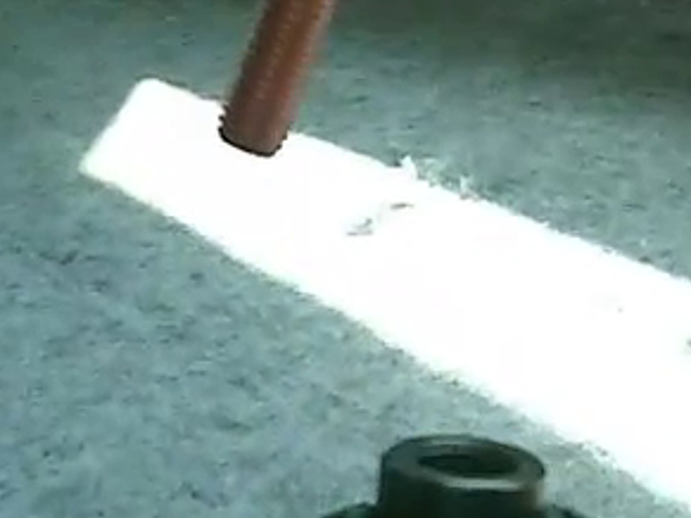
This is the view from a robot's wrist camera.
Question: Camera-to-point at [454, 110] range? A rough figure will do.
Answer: About 42 cm

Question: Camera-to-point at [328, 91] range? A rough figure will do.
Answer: About 45 cm

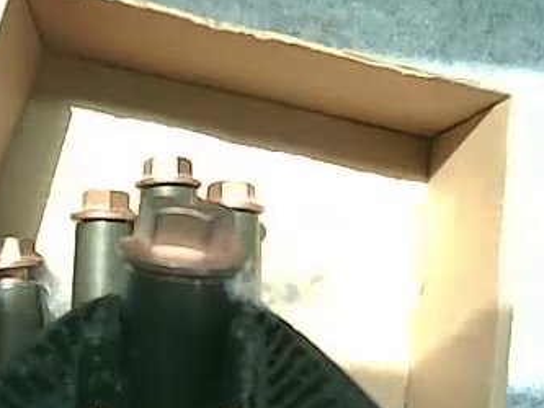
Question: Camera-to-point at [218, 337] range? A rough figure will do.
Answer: About 12 cm

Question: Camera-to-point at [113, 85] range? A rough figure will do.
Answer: About 24 cm

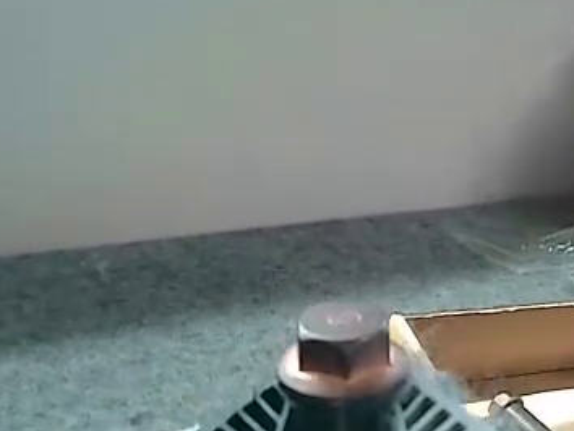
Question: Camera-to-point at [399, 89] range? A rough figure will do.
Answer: About 55 cm

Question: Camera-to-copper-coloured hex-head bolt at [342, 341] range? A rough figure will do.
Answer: About 10 cm

